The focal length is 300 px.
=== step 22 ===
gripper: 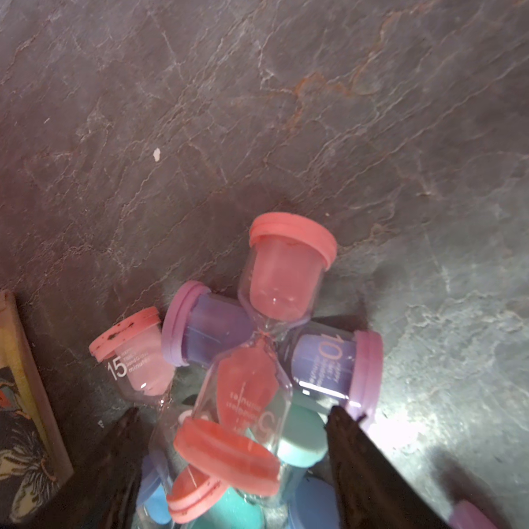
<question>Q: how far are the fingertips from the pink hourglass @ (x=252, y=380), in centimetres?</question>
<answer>Around 2.6 centimeters</answer>
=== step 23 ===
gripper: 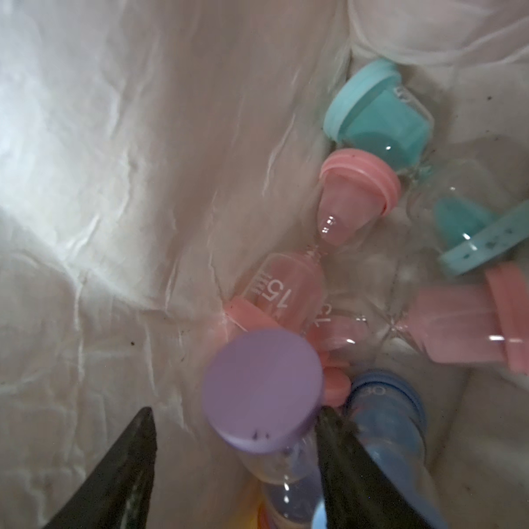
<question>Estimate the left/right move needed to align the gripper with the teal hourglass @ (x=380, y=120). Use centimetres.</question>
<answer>7.6 centimeters to the right</answer>
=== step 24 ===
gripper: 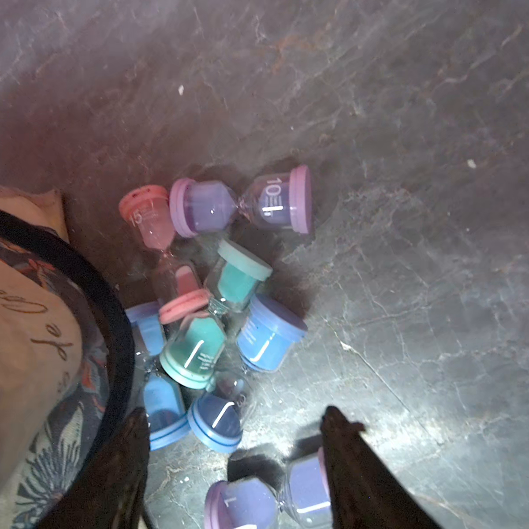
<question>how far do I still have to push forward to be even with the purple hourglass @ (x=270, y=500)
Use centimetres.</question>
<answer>Around 5.3 centimeters</answer>
